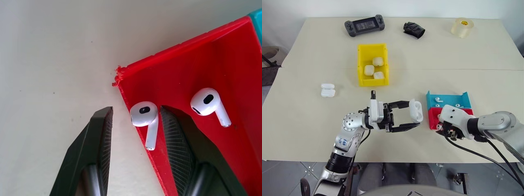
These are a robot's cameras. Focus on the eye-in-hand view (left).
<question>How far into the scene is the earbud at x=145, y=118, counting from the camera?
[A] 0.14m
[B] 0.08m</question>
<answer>[B]</answer>
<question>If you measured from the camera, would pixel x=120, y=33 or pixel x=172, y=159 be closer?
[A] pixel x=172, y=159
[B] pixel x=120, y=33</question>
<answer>[A]</answer>
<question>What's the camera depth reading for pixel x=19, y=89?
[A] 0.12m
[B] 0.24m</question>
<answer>[A]</answer>
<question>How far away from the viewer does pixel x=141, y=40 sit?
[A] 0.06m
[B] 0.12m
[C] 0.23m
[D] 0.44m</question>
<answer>[B]</answer>
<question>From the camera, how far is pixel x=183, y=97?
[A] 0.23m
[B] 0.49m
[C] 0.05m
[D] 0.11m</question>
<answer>[D]</answer>
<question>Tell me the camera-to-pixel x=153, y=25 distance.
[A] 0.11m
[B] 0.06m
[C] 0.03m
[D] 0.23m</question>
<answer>[A]</answer>
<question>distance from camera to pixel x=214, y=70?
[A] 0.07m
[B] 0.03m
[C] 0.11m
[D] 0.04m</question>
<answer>[C]</answer>
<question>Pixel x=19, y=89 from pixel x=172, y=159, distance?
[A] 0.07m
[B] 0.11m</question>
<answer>[B]</answer>
